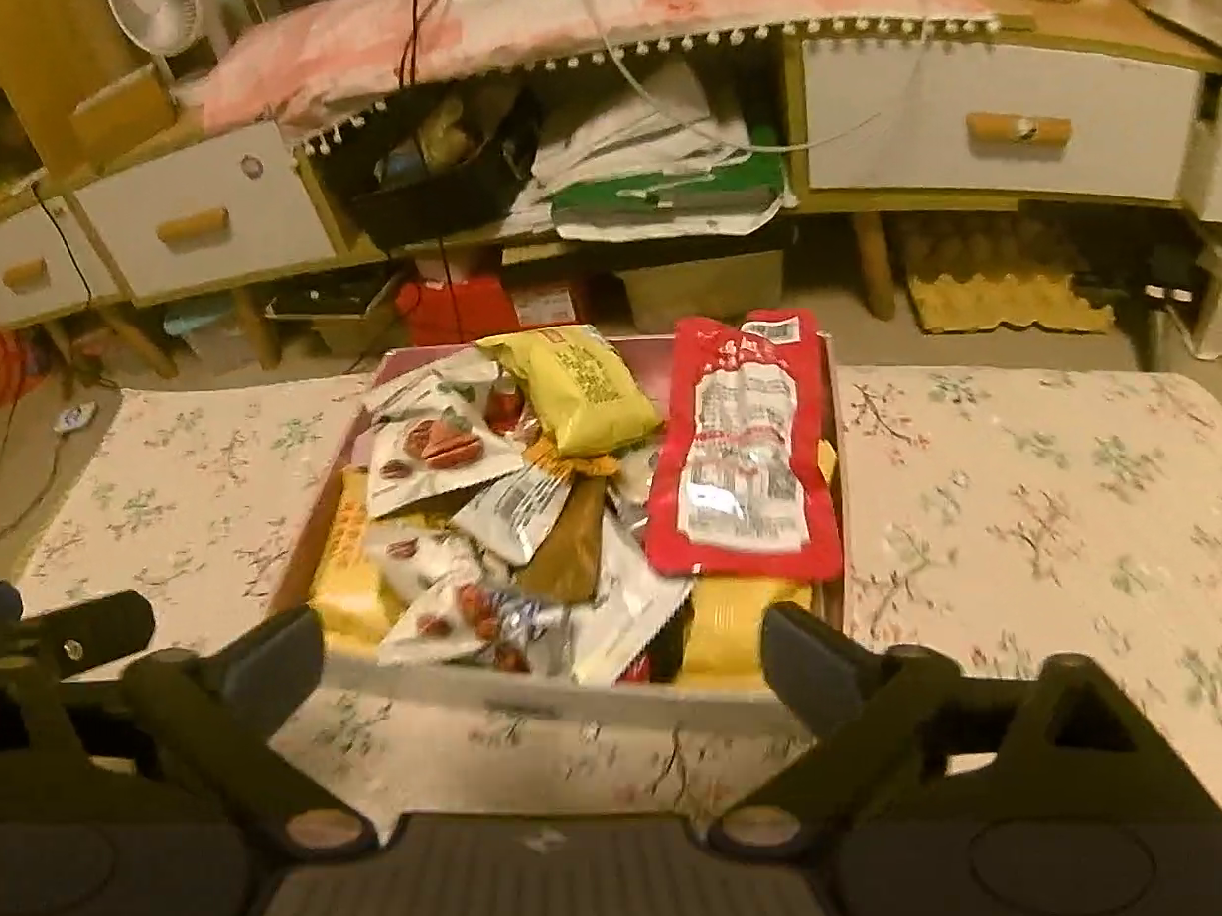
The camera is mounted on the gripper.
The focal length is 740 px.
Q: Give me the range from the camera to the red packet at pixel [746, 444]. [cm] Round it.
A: Estimated at 30 centimeters.
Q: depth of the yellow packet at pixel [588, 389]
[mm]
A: Roughly 316 millimeters.
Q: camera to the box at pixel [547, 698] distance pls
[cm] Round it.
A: Estimated at 27 centimeters.
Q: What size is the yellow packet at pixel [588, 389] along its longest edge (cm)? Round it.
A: Probably 7 centimeters.
